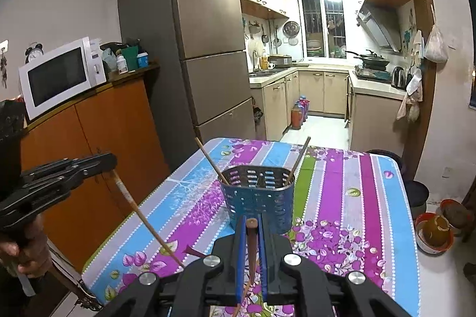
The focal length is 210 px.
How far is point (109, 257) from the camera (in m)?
0.415
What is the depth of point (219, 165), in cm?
73.1
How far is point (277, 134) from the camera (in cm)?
230.8
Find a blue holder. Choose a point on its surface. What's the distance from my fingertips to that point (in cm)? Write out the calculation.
Where the fingertips would meet: pixel (254, 227), depth ≈ 12.9 cm
Blue holder: pixel (259, 199), depth ≈ 39.2 cm
Ahead = object depth - fingertip depth = 39.2 - 12.9 = 26.3 cm
Right of the fingertips ≈ 1.3 cm
Down from the fingertips ≈ 1.9 cm
Straight-line distance = sqrt(ahead^2 + right^2 + down^2) = sqrt(26.3^2 + 1.3^2 + 1.9^2) = 26.4 cm
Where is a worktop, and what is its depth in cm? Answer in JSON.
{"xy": [359, 218], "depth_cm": 45.4}
